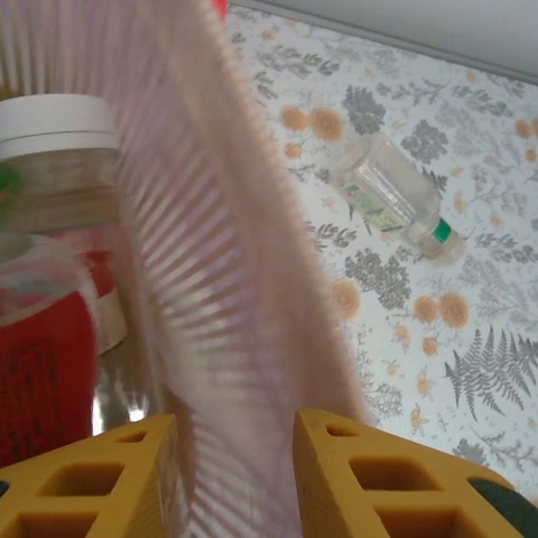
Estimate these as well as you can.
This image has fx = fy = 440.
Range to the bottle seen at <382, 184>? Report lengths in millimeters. 423 millimeters
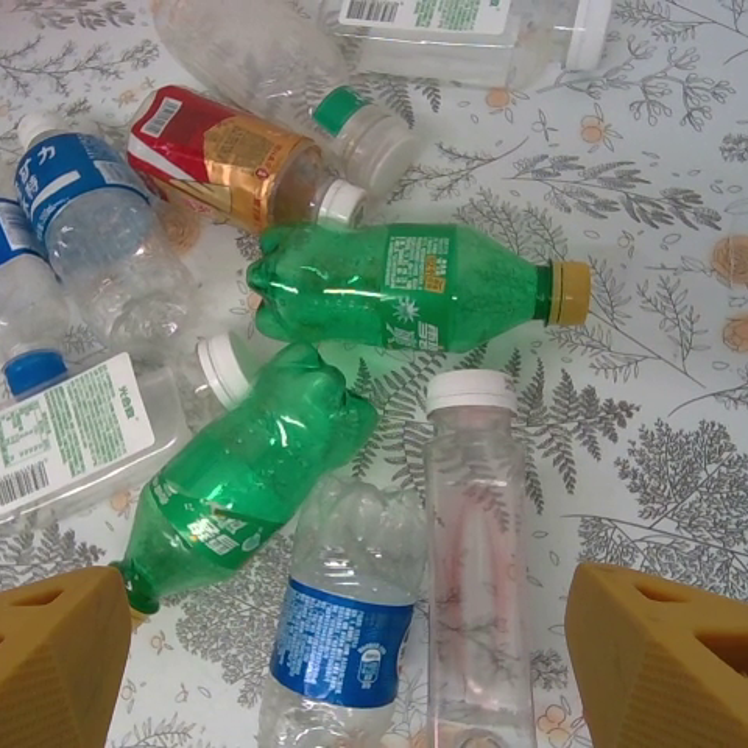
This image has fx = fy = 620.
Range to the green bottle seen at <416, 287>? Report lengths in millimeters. 274 millimeters
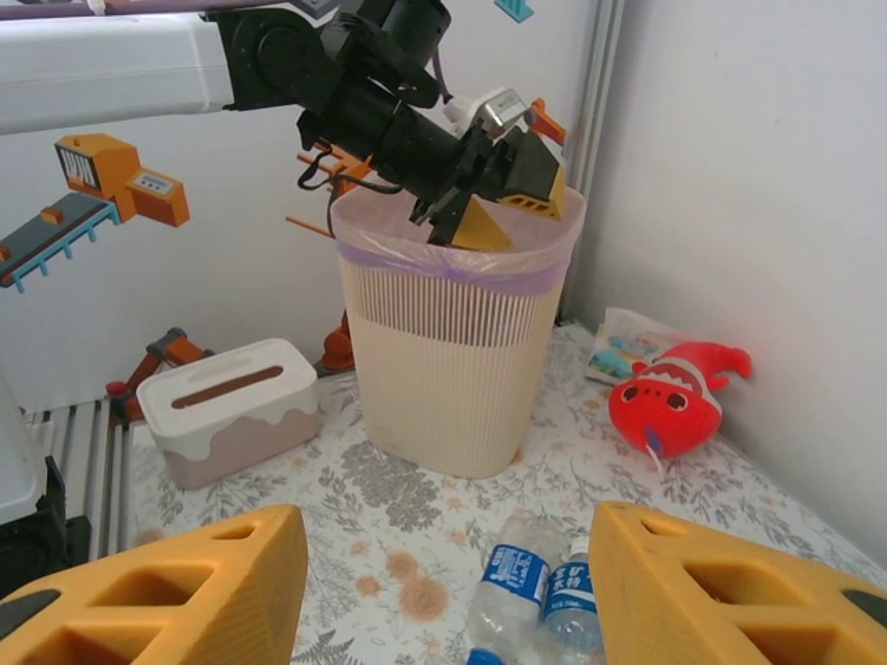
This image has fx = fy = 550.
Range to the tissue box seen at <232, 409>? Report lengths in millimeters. 609 millimeters
